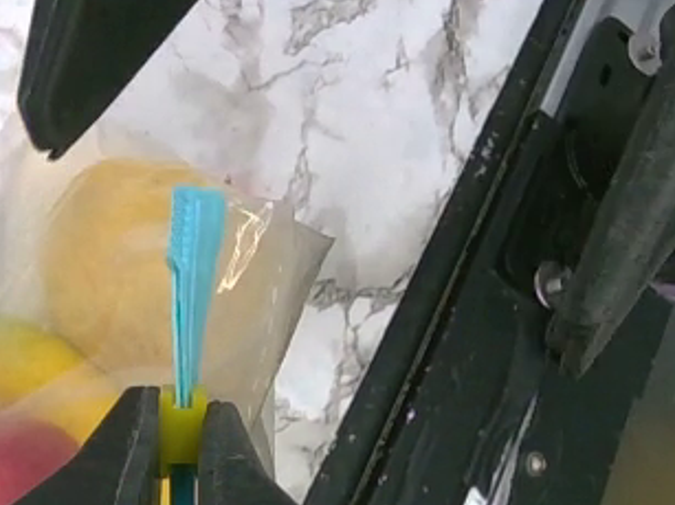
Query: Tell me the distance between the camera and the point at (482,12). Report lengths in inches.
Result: 20.8
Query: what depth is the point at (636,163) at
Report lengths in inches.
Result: 4.4
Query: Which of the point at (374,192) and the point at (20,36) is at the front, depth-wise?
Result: point at (20,36)
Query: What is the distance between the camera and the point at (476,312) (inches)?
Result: 18.3
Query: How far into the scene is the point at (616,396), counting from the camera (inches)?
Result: 19.4
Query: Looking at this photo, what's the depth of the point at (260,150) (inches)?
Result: 16.8
